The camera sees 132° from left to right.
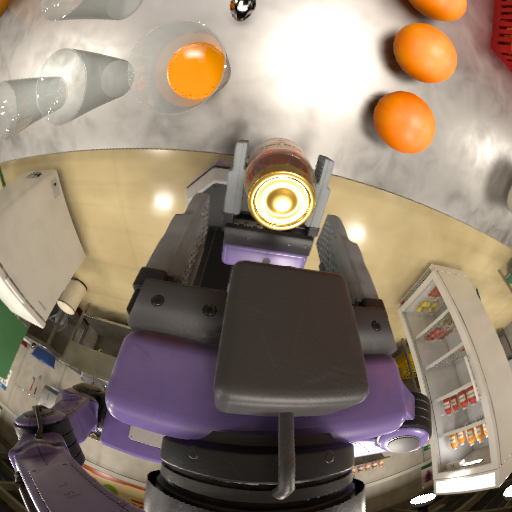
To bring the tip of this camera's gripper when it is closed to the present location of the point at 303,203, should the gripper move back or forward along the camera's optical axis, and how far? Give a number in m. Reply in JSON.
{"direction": "forward", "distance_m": 0.025}

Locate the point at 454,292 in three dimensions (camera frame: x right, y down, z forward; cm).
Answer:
(164.5, 30.3, 131.3)

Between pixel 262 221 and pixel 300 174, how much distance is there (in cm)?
5.3

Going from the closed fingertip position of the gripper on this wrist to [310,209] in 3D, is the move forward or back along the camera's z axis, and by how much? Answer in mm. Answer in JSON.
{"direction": "forward", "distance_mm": 27}

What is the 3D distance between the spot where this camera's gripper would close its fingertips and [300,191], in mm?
42

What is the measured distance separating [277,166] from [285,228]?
0.056 metres

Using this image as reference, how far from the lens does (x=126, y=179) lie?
47.96 inches

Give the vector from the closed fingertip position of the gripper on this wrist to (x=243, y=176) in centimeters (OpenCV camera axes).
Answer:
(-2.0, -5.0, 4.8)

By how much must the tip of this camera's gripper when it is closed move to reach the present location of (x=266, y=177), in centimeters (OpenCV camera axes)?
(0.1, -3.5, 0.9)

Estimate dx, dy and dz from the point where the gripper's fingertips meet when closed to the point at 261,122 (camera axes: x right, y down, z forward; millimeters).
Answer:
(-1, -140, 87)

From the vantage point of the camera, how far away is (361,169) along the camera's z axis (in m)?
0.274

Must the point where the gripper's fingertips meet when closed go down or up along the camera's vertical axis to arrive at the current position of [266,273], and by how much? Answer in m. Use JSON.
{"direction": "down", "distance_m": 0.030}

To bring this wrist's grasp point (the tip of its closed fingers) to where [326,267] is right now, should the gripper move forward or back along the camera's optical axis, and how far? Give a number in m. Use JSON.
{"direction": "back", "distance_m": 0.019}

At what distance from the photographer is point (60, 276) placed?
4.315 feet

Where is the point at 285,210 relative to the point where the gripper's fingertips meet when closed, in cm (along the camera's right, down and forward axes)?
(1.8, -1.3, 3.0)

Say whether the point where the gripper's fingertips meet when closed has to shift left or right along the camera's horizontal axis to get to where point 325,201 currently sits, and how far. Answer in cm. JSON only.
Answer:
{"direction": "right", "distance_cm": 6.3}

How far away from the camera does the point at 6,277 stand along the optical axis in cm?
74.0

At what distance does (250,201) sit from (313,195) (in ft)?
0.171

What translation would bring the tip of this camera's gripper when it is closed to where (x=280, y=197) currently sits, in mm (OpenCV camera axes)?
(12, -22, 21)

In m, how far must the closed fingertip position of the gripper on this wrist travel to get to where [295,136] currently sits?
0.165
